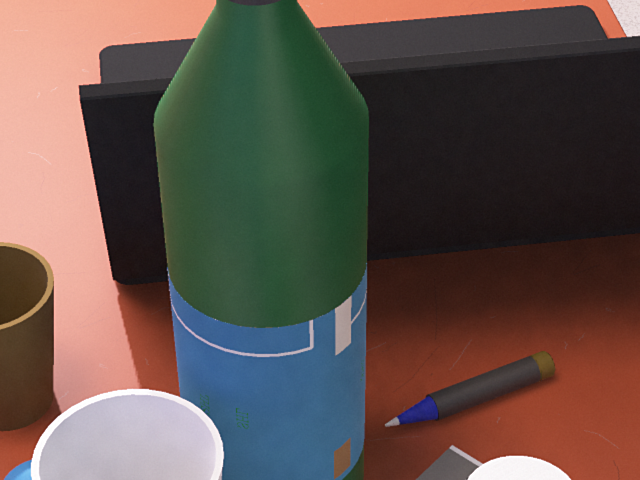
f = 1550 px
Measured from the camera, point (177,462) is 70.0 centimeters away.
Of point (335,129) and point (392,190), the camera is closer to point (335,129).
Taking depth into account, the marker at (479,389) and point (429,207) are 10.7 centimeters apart.
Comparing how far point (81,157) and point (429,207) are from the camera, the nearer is point (429,207).
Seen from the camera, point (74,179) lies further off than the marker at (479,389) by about 15.8 centimeters.
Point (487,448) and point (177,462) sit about 18.3 centimeters from each other.
